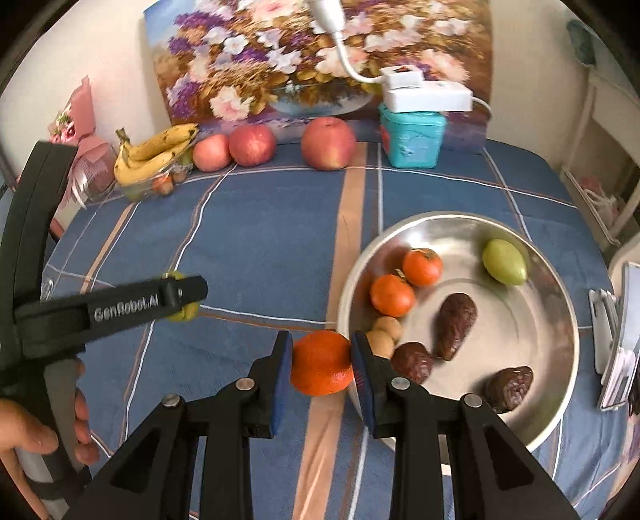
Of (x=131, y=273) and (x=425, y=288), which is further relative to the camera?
(x=131, y=273)

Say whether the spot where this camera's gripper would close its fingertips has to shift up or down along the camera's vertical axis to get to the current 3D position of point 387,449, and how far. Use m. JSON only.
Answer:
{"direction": "down", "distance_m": 0.092}

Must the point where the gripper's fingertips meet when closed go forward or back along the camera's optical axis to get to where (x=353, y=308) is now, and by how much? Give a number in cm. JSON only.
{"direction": "forward", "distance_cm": 5.0}

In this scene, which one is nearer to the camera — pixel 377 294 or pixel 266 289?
pixel 377 294

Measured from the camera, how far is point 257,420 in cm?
6.3

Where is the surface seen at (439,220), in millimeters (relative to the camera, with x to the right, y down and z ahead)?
(115, -51, 210)

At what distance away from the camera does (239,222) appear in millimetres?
281

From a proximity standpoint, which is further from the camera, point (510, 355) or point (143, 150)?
point (143, 150)

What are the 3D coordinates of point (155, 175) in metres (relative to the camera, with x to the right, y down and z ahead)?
(-0.265, -0.161, 0.307)

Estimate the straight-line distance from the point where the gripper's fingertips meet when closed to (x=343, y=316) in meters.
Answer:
0.047

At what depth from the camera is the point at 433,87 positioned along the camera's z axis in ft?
0.685

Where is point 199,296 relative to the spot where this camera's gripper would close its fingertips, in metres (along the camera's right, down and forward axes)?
(-0.080, -0.022, 0.019)

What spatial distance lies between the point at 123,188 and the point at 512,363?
62.5 centimetres

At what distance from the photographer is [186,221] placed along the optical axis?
30.3 centimetres

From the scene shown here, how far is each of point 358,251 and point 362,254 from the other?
36 mm

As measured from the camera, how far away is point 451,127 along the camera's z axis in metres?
0.294

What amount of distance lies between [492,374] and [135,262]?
43.9 centimetres

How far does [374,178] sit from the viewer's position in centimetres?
28.8

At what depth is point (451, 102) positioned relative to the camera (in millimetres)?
213

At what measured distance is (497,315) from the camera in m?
0.181

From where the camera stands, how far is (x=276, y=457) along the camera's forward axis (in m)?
0.148

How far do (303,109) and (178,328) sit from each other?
0.356 meters

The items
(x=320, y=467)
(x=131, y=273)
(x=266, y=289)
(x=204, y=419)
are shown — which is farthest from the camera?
(x=131, y=273)

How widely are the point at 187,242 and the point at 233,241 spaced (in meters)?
0.071

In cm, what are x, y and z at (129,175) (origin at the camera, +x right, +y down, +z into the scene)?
(-34.8, -18.3, 32.2)

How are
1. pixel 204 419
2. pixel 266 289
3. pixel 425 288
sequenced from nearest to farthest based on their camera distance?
pixel 204 419 < pixel 425 288 < pixel 266 289

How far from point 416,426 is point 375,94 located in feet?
1.290
